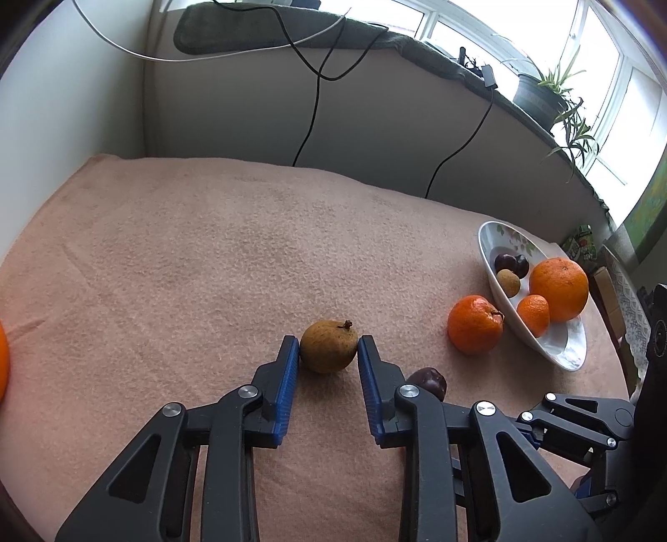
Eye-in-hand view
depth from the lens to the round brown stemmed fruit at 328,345 4.4 inches
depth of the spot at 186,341 4.5 inches
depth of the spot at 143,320 4.4 inches
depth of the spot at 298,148 13.9 inches
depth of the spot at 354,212 8.6 inches
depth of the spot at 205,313 5.0 inches
